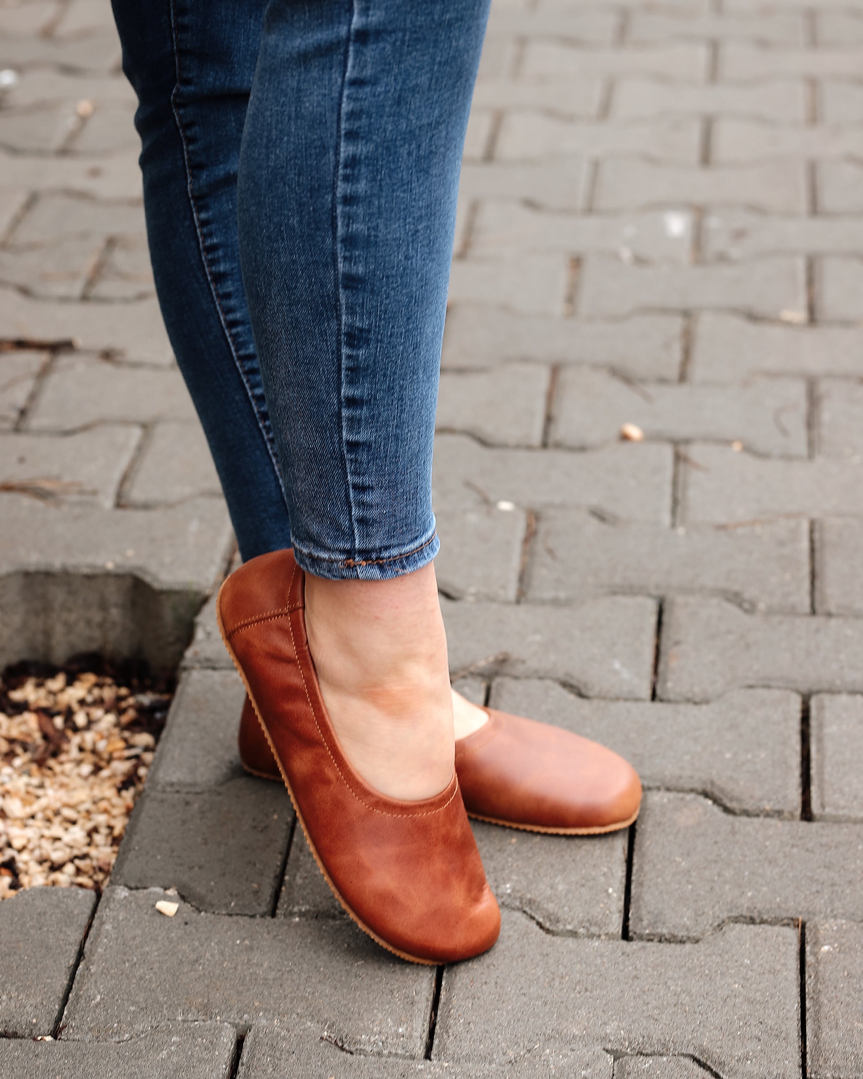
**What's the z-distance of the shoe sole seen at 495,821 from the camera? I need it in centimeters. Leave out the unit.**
105.8

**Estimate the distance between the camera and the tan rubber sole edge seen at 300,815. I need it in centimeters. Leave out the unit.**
97.4

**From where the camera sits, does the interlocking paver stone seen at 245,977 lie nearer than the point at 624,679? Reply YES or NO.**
YES

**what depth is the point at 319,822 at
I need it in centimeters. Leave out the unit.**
96.4

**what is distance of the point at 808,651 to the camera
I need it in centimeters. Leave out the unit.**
116.9

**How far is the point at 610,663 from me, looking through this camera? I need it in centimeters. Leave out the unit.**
116.9

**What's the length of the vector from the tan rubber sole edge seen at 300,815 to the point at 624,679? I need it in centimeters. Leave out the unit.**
27.4

